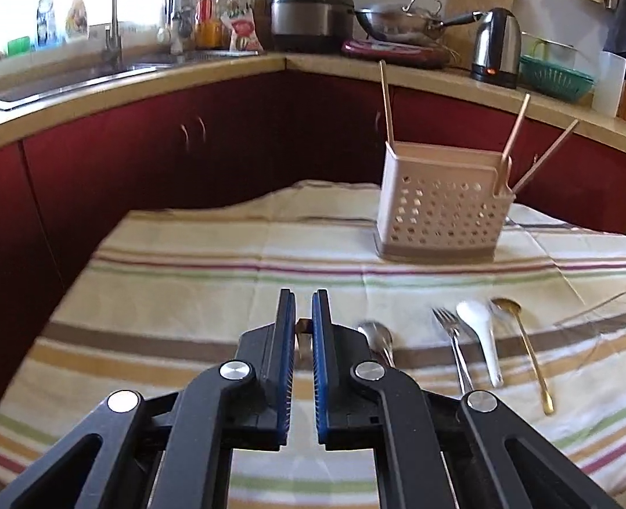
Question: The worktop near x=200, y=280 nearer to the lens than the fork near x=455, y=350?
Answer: No.

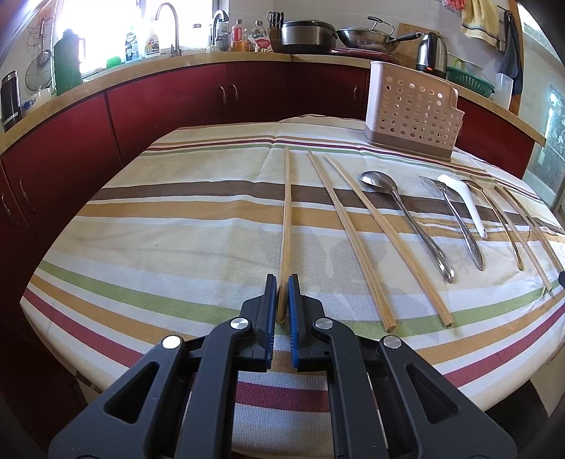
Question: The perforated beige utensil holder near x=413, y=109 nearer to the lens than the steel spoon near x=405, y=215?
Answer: No.

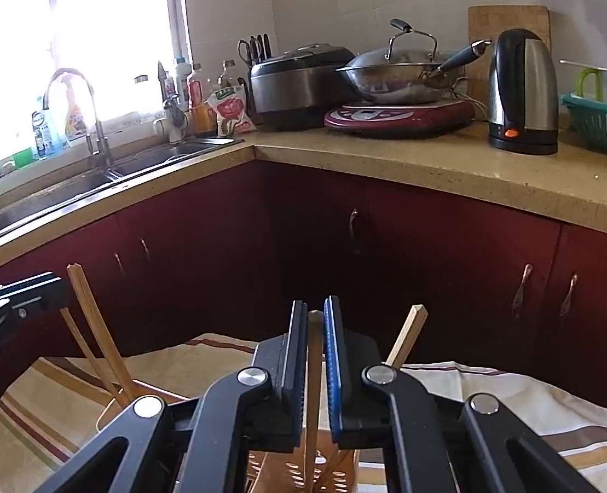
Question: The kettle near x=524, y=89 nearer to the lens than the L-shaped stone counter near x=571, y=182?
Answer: No.

